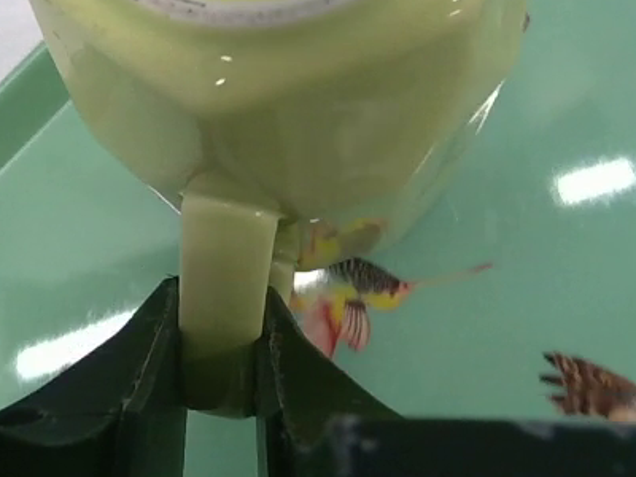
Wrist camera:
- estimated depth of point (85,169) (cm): 17.8
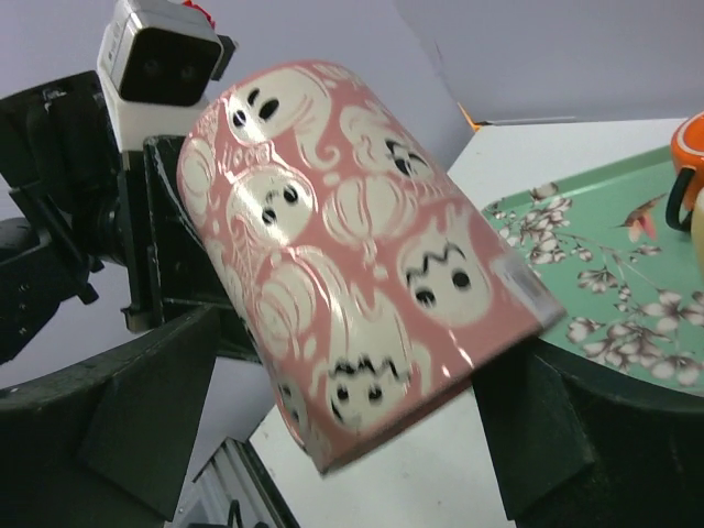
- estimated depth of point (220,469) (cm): 70.5
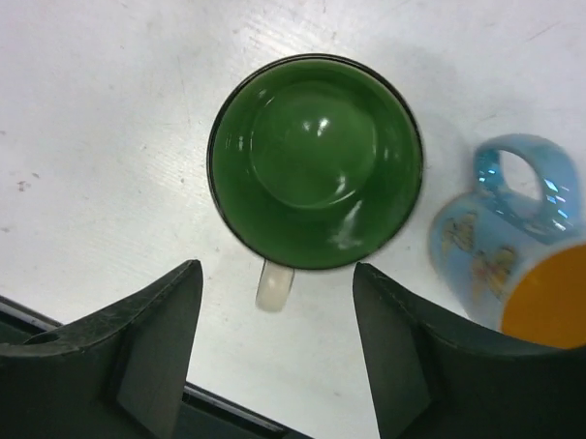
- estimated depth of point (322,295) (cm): 31.5
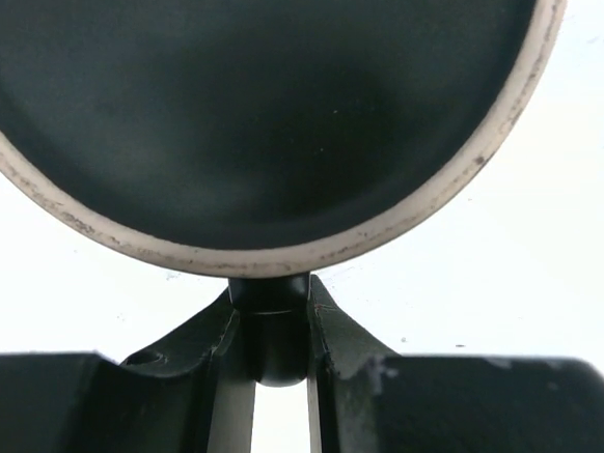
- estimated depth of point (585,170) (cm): 24.7
